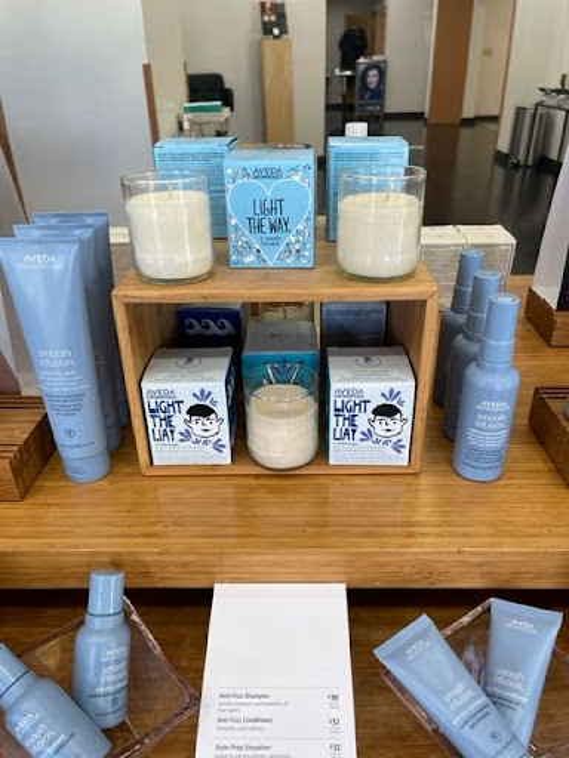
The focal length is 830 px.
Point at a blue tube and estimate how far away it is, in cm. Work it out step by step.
Position in the image: (92, 313)
Opposite edges: (60, 227), (119, 446)
Span in the image = √((119 - 60)² + (446 - 227)²) = 227 px
Real span ≈ 19.4 cm
Distance = focal length · real span / span in the image = 830 · 19.4 / 227 = 70.9 cm
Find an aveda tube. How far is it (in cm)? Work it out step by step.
Position in the image: (519, 661)
Opposite edges: (517, 738), (522, 606)
Span in the image = √((522 - 517)² + (738 - 606)²) = 132 px
Real span ≈ 9.7 cm
Distance = focal length · real span / span in the image = 830 · 9.7 / 132 = 61.0 cm
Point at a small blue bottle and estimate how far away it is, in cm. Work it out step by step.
Position in the image: (489, 396)
Opposite edges: (476, 480), (506, 292)
Span in the image = √((506 - 476)² + (480 - 292)²) = 190 px
Real span ≈ 15.7 cm
Distance = focal length · real span / span in the image = 830 · 15.7 / 190 = 68.6 cm
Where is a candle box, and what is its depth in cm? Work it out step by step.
Position in the image: (270, 206)
Opposite edges: (268, 145), (271, 267)
Span in the image = √((271 - 268)² + (267 - 145)²) = 122 px
Real span ≈ 10.0 cm
Distance = focal length · real span / span in the image = 830 · 10.0 / 122 = 68.0 cm
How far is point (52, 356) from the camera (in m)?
0.666
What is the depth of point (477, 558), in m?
0.671
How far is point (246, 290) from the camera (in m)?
0.659
